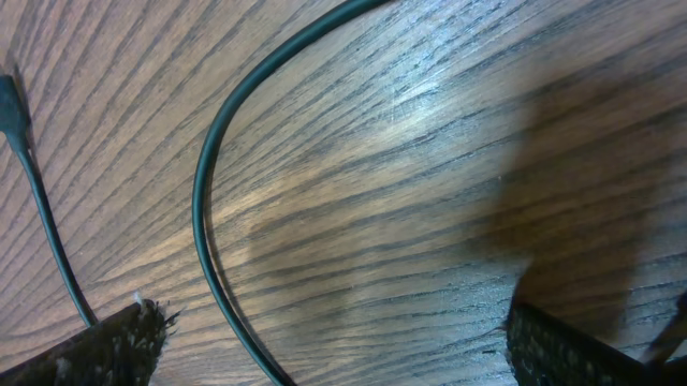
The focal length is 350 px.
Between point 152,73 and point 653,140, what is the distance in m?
0.149

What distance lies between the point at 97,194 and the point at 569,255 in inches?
7.31

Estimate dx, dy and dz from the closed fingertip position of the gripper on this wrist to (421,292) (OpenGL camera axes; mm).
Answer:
(25, 4, -13)

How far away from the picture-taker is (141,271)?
162mm

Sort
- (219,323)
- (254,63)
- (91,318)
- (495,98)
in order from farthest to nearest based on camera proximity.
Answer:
(91,318)
(219,323)
(254,63)
(495,98)

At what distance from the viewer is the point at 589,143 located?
80 mm

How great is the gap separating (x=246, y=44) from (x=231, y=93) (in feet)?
0.052

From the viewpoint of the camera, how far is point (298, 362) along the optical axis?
0.137m

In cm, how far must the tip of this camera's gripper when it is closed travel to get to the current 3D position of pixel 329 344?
4.0

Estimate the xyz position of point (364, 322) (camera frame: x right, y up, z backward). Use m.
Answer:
(0.008, -0.045, -0.119)

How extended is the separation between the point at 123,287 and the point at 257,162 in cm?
11.2

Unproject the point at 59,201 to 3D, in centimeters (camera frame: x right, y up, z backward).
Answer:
(-14.1, -0.5, -17.3)

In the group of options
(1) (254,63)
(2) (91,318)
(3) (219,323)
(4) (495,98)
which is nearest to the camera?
(4) (495,98)

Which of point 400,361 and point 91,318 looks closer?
point 400,361

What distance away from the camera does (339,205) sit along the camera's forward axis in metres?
0.111

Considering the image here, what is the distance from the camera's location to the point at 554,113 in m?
0.081

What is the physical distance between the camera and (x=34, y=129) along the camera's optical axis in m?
0.164

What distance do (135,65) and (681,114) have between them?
0.528ft

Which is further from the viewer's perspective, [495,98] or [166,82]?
[166,82]

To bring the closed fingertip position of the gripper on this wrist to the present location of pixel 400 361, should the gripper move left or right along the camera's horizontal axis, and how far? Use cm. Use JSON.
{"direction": "right", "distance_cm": 2.1}

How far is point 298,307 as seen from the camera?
0.129 m

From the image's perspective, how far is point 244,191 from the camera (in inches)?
4.90

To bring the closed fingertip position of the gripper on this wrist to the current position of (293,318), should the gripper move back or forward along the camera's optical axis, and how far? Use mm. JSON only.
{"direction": "forward", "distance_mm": 37}

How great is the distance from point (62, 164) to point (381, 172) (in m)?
0.157

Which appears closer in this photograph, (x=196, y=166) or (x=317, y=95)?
(x=317, y=95)

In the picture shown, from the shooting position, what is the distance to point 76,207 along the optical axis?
0.169 meters

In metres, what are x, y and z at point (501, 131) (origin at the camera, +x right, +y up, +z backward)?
(0.040, 0.015, -0.087)
